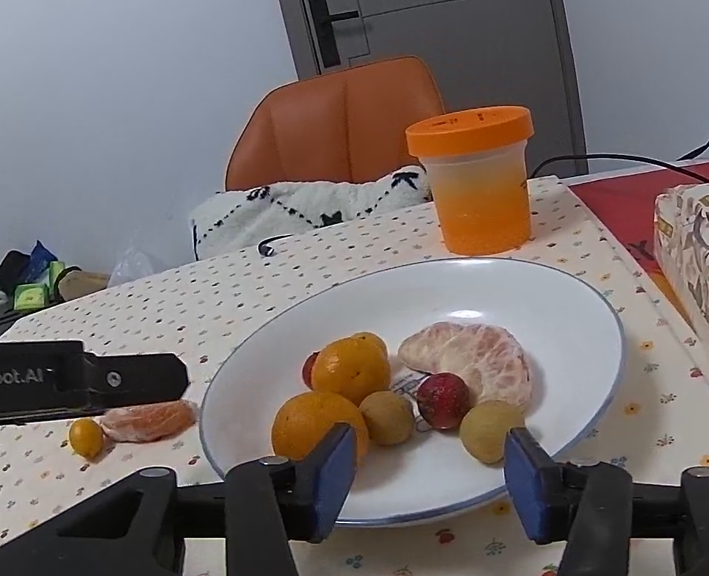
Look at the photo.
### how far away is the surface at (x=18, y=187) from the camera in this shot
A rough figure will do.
1823 mm

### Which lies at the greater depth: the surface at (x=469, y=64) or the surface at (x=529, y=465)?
the surface at (x=469, y=64)

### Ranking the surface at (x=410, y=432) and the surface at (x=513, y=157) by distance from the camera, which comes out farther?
the surface at (x=513, y=157)

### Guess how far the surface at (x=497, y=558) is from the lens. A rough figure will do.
183 mm

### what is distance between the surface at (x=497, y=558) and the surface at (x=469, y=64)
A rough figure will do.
1710 mm

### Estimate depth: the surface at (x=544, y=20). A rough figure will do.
1572 mm

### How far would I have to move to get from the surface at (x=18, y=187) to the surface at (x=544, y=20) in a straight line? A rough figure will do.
1992 mm

